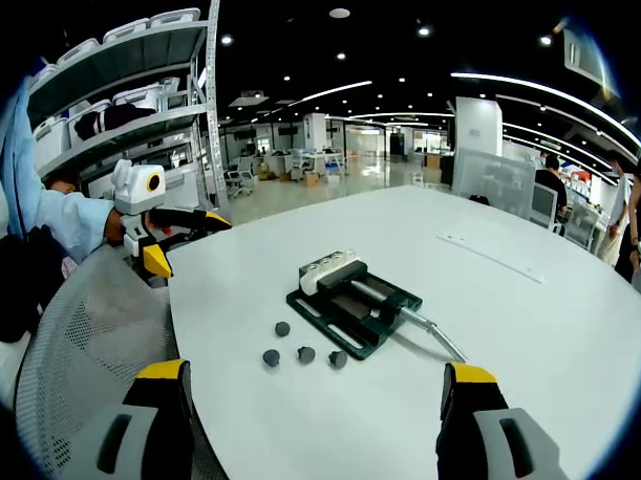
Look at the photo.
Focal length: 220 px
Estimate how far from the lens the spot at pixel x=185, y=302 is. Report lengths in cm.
30.9 cm, roughly.
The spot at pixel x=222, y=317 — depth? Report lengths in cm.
It's about 28.0 cm away.
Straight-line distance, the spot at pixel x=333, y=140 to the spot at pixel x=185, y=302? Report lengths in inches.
Looks like 233.0 in.
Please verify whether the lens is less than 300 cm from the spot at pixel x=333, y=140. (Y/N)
N.
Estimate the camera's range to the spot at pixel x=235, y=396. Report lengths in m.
Depth: 0.169 m.
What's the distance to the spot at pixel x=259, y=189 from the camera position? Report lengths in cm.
It's about 467.4 cm away.
